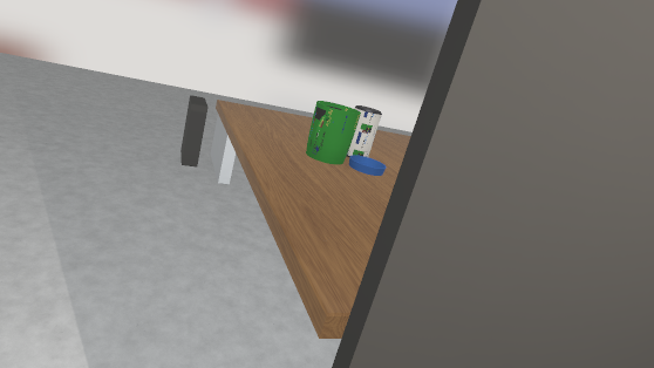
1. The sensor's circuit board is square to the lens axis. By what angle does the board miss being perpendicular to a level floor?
18 degrees
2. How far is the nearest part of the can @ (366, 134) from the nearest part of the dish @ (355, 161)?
19 millimeters
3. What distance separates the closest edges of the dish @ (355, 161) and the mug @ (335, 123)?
8 millimeters
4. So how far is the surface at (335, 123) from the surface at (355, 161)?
132 millimeters
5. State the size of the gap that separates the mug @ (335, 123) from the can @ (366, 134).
30 millimeters
